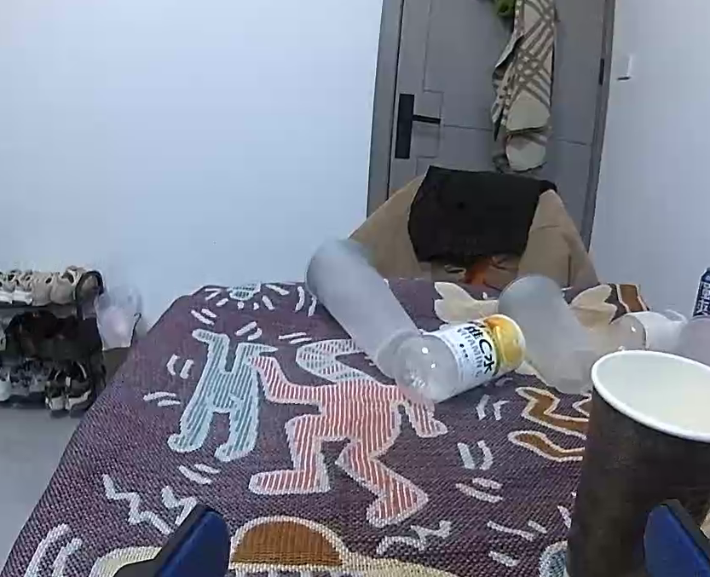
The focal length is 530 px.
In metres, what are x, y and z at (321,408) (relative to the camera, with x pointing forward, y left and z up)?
(0.459, 0.031, -0.106)

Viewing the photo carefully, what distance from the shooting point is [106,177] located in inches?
71.23

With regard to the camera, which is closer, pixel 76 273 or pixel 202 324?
pixel 202 324

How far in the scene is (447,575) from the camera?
267mm

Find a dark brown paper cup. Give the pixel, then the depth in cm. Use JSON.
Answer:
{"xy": [649, 481], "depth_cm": 19.0}

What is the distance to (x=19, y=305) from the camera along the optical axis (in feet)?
5.542

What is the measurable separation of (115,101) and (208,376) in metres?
1.645

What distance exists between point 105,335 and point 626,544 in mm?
1940

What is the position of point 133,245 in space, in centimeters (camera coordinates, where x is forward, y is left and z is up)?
(189.1, 85.4, 18.3)

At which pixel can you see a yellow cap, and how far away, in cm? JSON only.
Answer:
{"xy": [505, 341], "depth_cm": 49.1}

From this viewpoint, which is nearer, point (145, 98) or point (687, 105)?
point (687, 105)

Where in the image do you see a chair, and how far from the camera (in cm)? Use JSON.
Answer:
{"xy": [385, 236], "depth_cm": 125.6}

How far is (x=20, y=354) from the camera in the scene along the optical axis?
1757 millimetres

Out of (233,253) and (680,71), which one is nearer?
(680,71)

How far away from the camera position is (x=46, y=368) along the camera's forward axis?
1.804 m

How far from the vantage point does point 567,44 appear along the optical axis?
1.764 meters

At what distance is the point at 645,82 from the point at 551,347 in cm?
155.7

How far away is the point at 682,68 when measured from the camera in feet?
4.371

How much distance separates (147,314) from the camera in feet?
6.455

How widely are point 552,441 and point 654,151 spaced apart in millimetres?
1532
